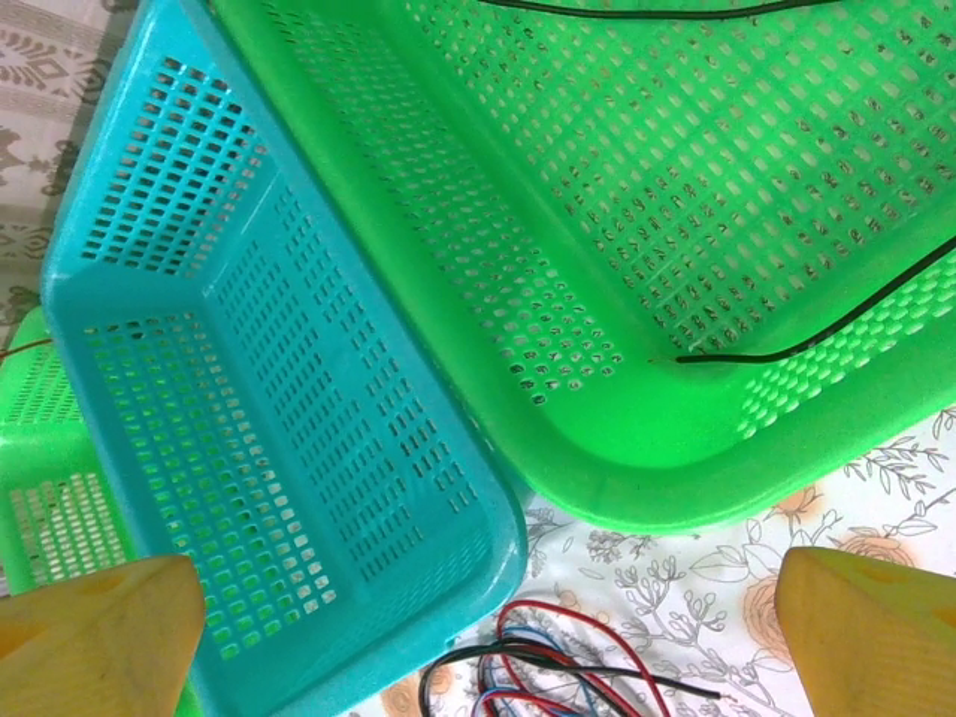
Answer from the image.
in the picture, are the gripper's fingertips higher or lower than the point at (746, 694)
In the picture, the gripper's fingertips appear higher than the point at (746, 694).
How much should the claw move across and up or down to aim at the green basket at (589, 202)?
2.0 inches right and 0.8 inches up should do it.
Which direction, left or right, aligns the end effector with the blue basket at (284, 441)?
The answer is left.
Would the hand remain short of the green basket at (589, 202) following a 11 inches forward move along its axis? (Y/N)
N
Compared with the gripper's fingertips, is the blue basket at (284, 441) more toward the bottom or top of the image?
The blue basket at (284, 441) is nearer the top of the image than the gripper's fingertips.
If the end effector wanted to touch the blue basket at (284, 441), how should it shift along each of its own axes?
The fingertips will meet the blue basket at (284, 441) after a gripper-frame move of 5.7 inches left, 6.5 inches down and 11.6 inches forward.
